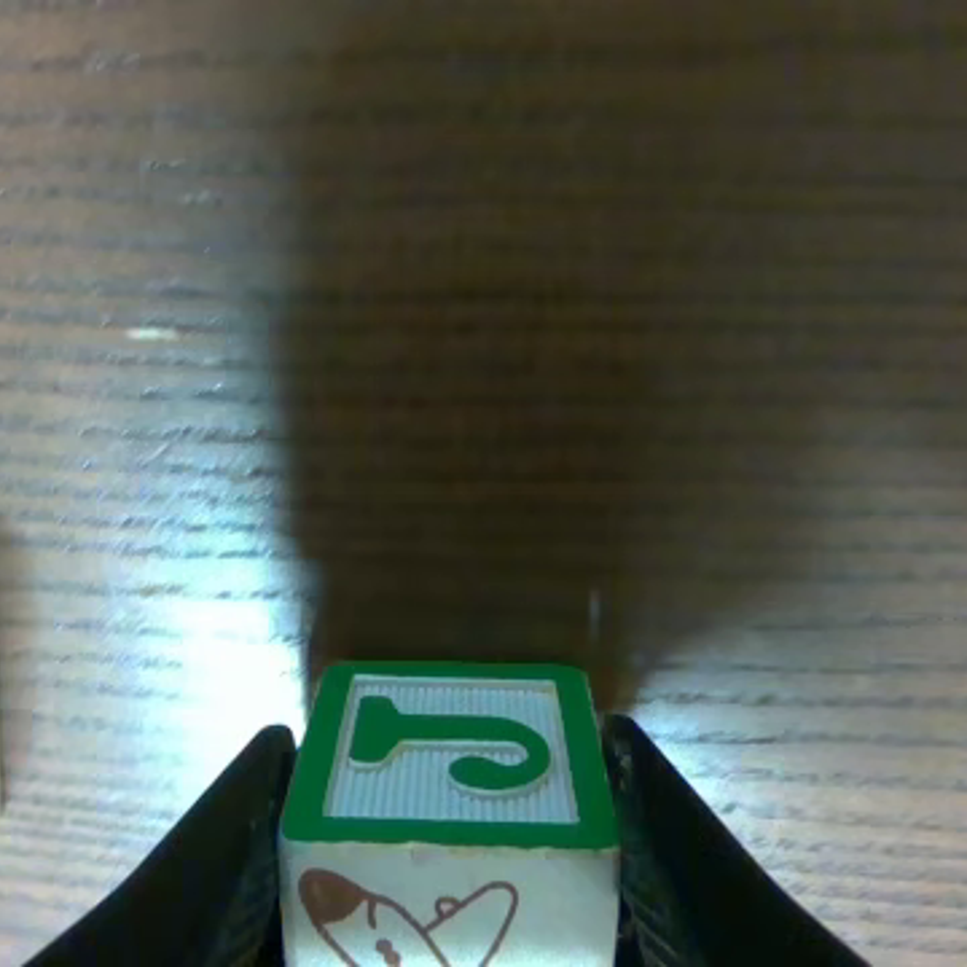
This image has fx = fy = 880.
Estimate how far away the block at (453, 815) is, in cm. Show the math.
Real span ~ 2.9 cm
Opposite edges: (283, 815), (613, 815)
Span in the image = 613 - 283 = 330 px
Distance = focal length * real span / span in the image = 880 * 2.9 / 330 = 7.7 cm
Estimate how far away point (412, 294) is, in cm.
8.6
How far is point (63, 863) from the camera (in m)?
0.117
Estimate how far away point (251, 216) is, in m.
0.085
